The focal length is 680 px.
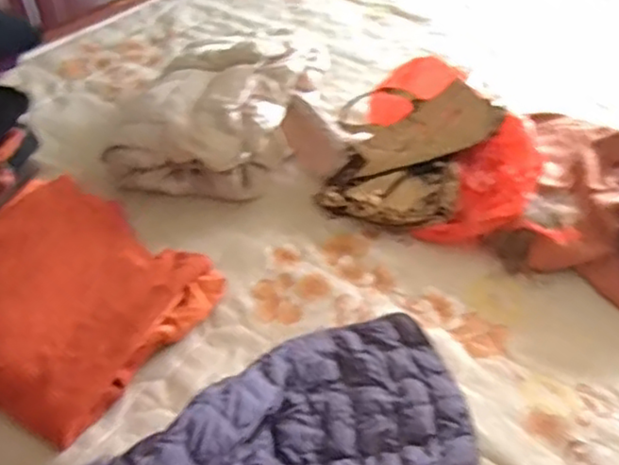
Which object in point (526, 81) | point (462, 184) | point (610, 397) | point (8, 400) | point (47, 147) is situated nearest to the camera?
point (8, 400)

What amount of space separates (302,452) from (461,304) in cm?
32.1

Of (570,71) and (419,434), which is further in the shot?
(570,71)

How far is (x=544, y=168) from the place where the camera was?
111.1 centimetres

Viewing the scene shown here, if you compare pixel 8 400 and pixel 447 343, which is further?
pixel 447 343

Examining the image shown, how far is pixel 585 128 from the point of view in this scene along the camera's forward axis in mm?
1199

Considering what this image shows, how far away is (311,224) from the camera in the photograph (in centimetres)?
108.9

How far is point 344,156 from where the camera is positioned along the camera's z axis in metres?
1.142

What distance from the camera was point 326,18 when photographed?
179.7cm

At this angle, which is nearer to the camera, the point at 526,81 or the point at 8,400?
the point at 8,400

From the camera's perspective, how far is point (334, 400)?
83.3 cm

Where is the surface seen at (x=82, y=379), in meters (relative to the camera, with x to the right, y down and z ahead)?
(-0.257, 0.163, 0.783)

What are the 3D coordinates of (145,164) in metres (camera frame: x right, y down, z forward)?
(-0.259, -0.109, 1.064)

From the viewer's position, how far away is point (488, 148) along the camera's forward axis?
1112mm

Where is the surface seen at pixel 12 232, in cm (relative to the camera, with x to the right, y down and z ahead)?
(-39.6, -0.2, 90.5)

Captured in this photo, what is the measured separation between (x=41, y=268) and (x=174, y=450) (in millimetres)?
350

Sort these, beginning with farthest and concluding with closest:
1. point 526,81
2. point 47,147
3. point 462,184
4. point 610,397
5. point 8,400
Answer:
point 526,81 → point 47,147 → point 462,184 → point 610,397 → point 8,400

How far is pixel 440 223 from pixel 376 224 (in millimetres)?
100

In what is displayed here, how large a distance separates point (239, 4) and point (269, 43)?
2.398 feet

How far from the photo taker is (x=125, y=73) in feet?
4.872

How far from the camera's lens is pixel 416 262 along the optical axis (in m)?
1.029

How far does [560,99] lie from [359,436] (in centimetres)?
101.0

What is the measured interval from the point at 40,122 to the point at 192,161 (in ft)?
1.382
